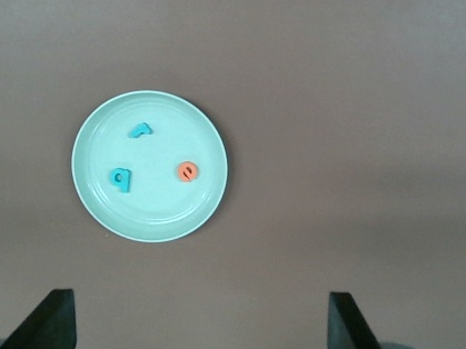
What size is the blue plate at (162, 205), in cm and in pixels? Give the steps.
Physical span ≈ 19.8 cm
Opposite edges: (72, 166), (227, 166)
Span in the image = 227 − 72 = 155 px
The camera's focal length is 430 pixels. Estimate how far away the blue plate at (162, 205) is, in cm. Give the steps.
Distance = focal length × physical span ÷ span in the image = 430 × 19.8 ÷ 155 = 54.9 cm
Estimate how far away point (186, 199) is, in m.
0.58
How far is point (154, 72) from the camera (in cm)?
55.1
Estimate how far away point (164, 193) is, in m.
0.58
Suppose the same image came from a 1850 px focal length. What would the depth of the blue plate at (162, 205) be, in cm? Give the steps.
Distance = focal length × physical span ÷ span in the image = 1850 × 19.8 ÷ 155 = 236.3 cm
